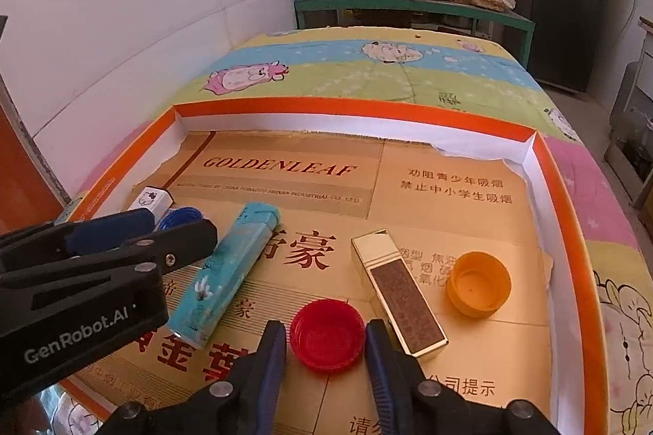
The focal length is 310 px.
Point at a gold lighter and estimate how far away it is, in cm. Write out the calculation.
Position in the image: (397, 295)
Edge pixels: (379, 302), (416, 282)
Size in the image = √((416 − 379)² + (302 − 282)²) = 42 px
Physical size ≈ 1.7 cm
Distance = focal length × physical size / size in the image = 310 × 1.7 / 42 = 12.5 cm
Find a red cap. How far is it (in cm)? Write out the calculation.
Position in the image: (327, 335)
Edge pixels: (327, 298), (327, 374)
Size in the image = 374 − 298 = 76 px
Physical size ≈ 3.1 cm
Distance = focal length × physical size / size in the image = 310 × 3.1 / 76 = 12.6 cm
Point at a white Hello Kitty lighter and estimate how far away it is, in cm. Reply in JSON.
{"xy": [153, 200], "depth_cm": 18.0}
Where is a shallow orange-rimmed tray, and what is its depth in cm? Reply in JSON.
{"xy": [555, 178], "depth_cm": 14.7}
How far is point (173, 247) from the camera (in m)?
0.12
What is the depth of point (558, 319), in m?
0.12
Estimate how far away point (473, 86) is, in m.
0.29
